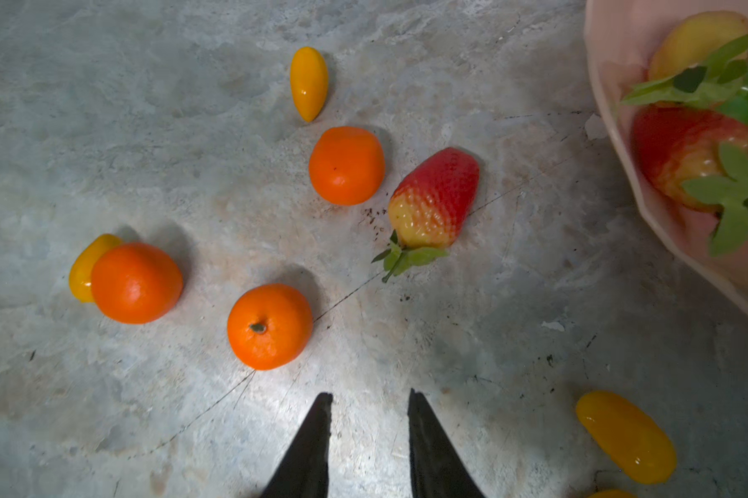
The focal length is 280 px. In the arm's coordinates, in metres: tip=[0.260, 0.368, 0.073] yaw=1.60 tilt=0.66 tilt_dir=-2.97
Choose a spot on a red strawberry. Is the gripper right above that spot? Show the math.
Red strawberry: pixel (678, 136)
Where the gripper would land: (377, 368)
Gap right in the image ≈ 0.127 m
Gap up in the image ≈ 0.096 m
Image right, in the arm's axes = (cos(yaw), sin(yaw)) = (cos(1.60), sin(1.60)) = (-0.029, 1.000)
Image up, in the arm's axes = (-sin(yaw), cos(yaw)) = (-1.000, -0.029)
Move = gap right · image right + gap up · image up = 0.127 · (-0.029, 1.000) + 0.096 · (-1.000, -0.029) = (-0.100, 0.124) m
New position = tip + move = (0.260, 0.368) + (-0.100, 0.124) = (0.160, 0.492) m
Distance to move = √((-0.100)² + 0.124²) = 0.159 m
Lined up (within 0.02 m)? 0.159 ≥ 0.02, so no
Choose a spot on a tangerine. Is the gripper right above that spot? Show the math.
Tangerine: pixel (269, 326)
Where the gripper would land: (377, 368)
Gap right in the image ≈ -0.052 m
Gap up in the image ≈ 0.022 m
Image right, in the arm's axes = (cos(yaw), sin(yaw)) = (cos(1.60), sin(1.60)) = (-0.029, 1.000)
Image up, in the arm's axes = (-sin(yaw), cos(yaw)) = (-1.000, -0.029)
Move = gap right · image right + gap up · image up = -0.052 · (-0.029, 1.000) + 0.022 · (-1.000, -0.029) = (-0.020, -0.053) m
New position = tip + move = (0.260, 0.368) + (-0.020, -0.053) = (0.240, 0.315) m
Distance to move = √((-0.020)² + (-0.053)²) = 0.057 m
Lined up (within 0.02 m)? 0.057 ≥ 0.02, so no
